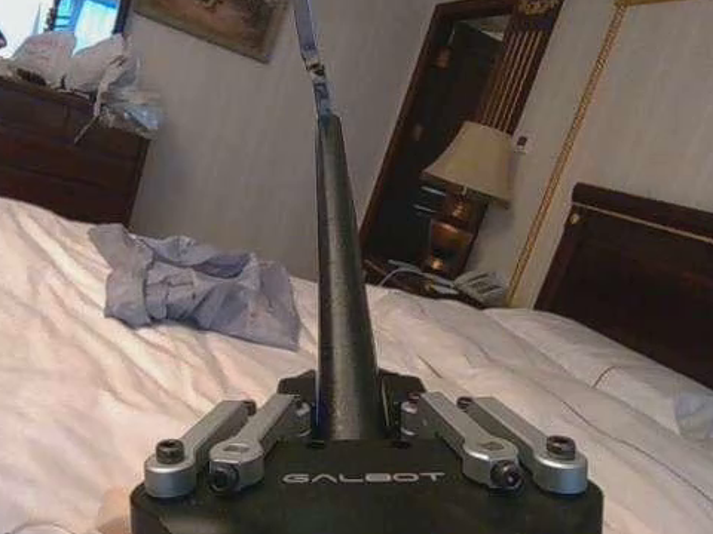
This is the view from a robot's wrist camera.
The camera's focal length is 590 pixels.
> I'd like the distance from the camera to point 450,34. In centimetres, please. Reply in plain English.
From the lens, point 450,34 is about 380.3 centimetres away.
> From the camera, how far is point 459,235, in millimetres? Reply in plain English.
Measured from the camera, point 459,235 is 2788 millimetres away.
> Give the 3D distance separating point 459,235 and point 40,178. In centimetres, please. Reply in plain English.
The distance separating point 459,235 and point 40,178 is roughly 202.3 centimetres.
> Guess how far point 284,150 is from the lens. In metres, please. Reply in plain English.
Measured from the camera, point 284,150 is 3.702 metres away.
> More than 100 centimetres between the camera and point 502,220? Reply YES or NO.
YES
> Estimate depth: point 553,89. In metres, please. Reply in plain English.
Measured from the camera, point 553,89 is 2.768 metres away.
